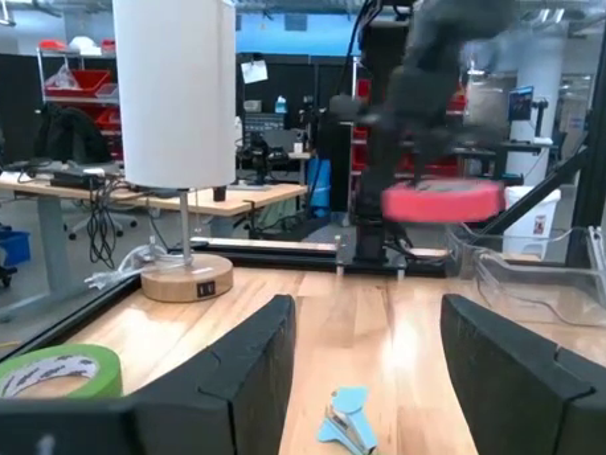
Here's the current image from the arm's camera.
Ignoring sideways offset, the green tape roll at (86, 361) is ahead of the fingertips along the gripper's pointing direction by 26 centimetres.
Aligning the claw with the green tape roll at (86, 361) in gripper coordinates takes 26 centimetres to the left and 20 centimetres down.
